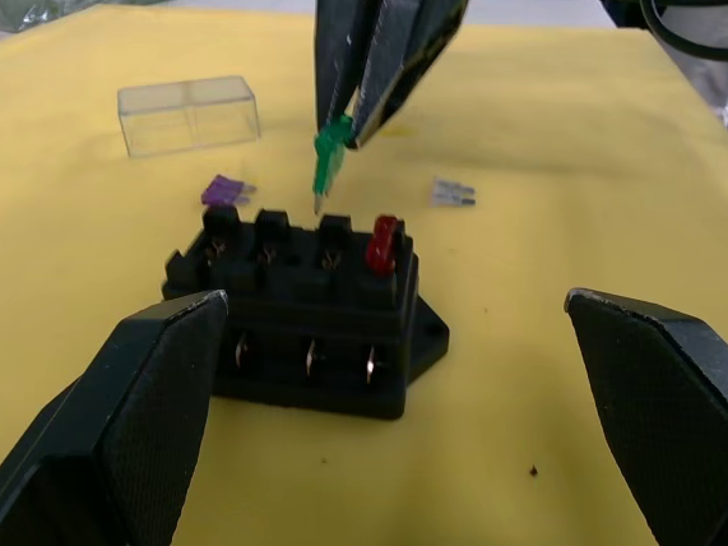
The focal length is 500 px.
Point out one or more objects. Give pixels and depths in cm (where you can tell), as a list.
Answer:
- clear cover (189,115)
- red fuse (384,243): 12.5 cm
- green fuse (327,163): 11.5 cm
- fuse box (304,315): 12.2 cm
- purple fuse (227,191): 21.0 cm
- greyish clear fuse (453,191)

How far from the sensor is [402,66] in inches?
4.19

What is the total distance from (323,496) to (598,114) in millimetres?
250

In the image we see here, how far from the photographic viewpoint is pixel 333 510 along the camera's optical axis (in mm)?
107

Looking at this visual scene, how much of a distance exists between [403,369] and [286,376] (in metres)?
0.03

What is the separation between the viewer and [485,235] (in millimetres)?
184

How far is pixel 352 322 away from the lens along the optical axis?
12.0cm

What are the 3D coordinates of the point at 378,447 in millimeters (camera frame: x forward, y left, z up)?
(119, -3, -41)

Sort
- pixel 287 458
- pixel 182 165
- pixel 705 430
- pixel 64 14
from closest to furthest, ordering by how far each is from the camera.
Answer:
pixel 705 430 → pixel 287 458 → pixel 182 165 → pixel 64 14

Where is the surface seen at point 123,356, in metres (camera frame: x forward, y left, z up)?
(0.068, 0.033, -0.011)

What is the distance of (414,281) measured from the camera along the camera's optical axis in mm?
138

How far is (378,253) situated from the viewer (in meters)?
0.12

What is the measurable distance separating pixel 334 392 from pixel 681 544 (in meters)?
0.07

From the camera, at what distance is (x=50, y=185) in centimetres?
22.3

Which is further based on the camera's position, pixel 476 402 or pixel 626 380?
pixel 476 402

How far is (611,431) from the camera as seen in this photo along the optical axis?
89 millimetres

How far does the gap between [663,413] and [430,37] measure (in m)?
0.09

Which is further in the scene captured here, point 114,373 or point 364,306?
point 364,306
